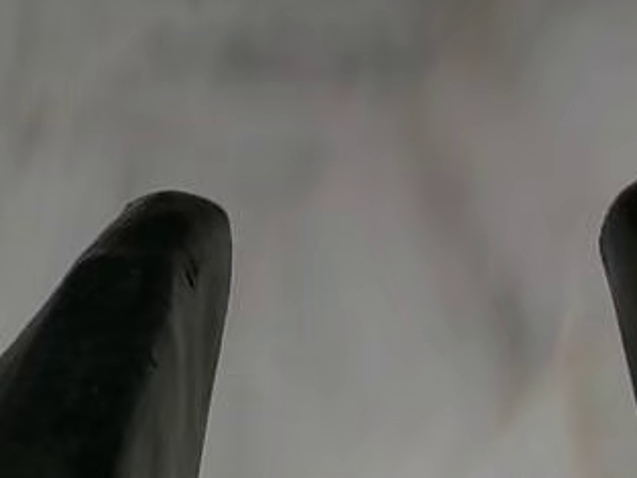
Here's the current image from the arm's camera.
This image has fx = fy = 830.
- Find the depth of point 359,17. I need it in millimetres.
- 849 millimeters
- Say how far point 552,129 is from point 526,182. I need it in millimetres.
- 57 millimeters
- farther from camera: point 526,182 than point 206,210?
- yes
